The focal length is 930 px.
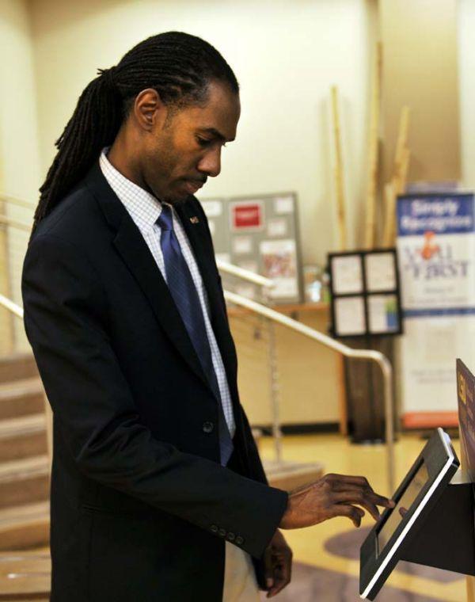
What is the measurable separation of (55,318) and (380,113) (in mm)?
6248

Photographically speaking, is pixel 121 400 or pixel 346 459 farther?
pixel 346 459

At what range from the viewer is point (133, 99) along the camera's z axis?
1512 mm

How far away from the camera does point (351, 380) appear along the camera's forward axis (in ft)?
23.4

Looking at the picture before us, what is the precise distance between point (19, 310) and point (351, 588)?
1909mm

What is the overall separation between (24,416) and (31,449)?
1.02 feet

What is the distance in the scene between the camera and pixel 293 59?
24.4 feet

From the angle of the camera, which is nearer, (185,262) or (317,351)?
(185,262)

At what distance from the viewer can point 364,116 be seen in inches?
288

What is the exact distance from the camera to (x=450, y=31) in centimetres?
698

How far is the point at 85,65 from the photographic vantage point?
765 centimetres

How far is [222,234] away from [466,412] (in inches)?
237

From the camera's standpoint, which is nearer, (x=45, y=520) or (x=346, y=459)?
(x=45, y=520)

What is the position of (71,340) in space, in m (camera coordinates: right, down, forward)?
(-0.25, 0.06, 1.37)

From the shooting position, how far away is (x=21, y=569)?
3508 mm

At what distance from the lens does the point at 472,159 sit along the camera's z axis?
7.24m

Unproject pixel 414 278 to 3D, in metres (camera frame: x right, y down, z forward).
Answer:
(1.28, -0.16, 6.69)

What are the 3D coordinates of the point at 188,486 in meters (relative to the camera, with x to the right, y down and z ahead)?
(-0.07, 0.28, 1.40)

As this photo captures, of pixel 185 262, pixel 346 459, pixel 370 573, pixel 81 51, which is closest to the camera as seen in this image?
pixel 370 573

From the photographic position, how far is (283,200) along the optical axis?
23.9ft

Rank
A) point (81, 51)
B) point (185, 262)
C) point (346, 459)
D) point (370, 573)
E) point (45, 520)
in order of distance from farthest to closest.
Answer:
1. point (81, 51)
2. point (346, 459)
3. point (45, 520)
4. point (185, 262)
5. point (370, 573)

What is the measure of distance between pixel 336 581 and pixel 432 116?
4076 millimetres

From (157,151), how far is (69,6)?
21.8 ft
